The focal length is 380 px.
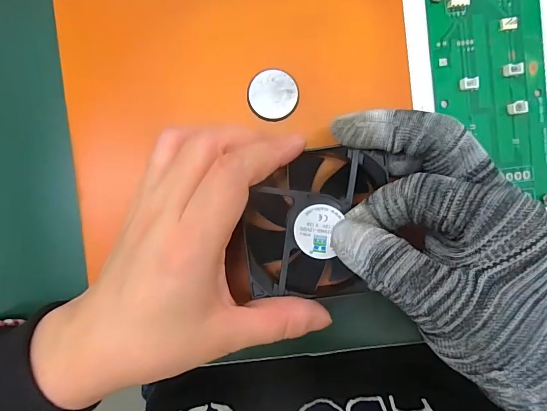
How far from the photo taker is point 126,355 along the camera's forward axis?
0.17 m

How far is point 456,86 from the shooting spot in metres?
0.23

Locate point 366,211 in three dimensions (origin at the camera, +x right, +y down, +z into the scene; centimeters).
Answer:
(4.4, 0.3, 18.5)

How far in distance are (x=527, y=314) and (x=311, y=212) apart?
9.9cm

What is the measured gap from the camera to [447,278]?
157 millimetres

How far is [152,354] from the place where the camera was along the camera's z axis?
0.578ft

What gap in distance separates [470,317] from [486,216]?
0.135 feet

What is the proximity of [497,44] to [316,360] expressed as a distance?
221 mm

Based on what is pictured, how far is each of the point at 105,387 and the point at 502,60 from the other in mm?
277

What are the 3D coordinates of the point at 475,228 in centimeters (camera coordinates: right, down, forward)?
(8.3, 0.9, 16.1)

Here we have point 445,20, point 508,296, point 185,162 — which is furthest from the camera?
point 445,20

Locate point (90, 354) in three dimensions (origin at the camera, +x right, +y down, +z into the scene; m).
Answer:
(-0.086, 0.070, 0.179)

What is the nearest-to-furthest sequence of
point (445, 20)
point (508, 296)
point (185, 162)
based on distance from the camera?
point (508, 296), point (185, 162), point (445, 20)

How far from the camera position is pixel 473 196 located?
0.538 ft

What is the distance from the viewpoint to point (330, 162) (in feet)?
0.75

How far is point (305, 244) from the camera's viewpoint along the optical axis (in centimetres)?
19.9

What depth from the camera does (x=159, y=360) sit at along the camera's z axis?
179 millimetres

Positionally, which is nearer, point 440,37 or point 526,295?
point 526,295

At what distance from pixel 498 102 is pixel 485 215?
10.7 cm

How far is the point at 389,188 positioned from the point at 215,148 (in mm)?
84

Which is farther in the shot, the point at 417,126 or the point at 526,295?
the point at 417,126

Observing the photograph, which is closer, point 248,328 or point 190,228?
point 190,228

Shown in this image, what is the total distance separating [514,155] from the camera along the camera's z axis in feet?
0.76
